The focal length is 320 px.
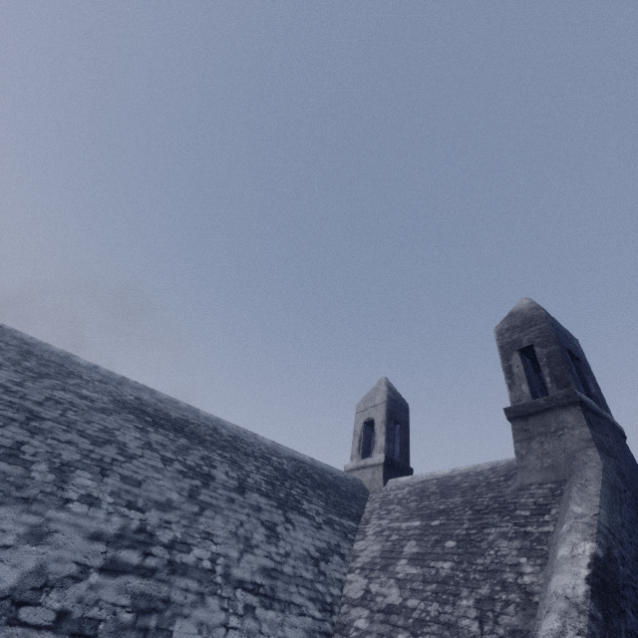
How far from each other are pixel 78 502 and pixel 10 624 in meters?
1.39

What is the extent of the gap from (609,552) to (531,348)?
4502mm

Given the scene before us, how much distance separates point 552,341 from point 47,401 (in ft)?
31.9

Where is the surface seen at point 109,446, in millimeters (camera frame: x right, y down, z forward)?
(-3412, 2067, 5188)

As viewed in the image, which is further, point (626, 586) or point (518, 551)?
point (518, 551)

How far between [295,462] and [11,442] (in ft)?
19.6

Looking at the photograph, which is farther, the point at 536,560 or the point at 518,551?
the point at 518,551

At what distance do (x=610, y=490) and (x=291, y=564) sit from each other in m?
4.79

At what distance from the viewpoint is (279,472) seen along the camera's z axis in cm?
758

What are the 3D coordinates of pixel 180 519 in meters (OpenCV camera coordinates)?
(-1.98, 2.89, 4.58)

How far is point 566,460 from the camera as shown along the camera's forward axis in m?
5.38

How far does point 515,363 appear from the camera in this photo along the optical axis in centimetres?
724

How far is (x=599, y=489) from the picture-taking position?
4387 millimetres

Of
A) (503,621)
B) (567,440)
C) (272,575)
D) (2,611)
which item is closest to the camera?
(2,611)

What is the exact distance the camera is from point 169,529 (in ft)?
14.2

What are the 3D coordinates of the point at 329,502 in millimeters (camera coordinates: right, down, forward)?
(245, 4311, 7477)

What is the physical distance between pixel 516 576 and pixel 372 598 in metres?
2.04

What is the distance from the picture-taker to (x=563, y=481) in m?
5.20

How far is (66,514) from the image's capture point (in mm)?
3713

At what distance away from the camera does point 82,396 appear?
6.10 m

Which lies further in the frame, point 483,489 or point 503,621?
point 483,489

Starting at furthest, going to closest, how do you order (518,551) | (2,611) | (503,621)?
(518,551), (503,621), (2,611)

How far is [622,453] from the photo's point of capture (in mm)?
5551
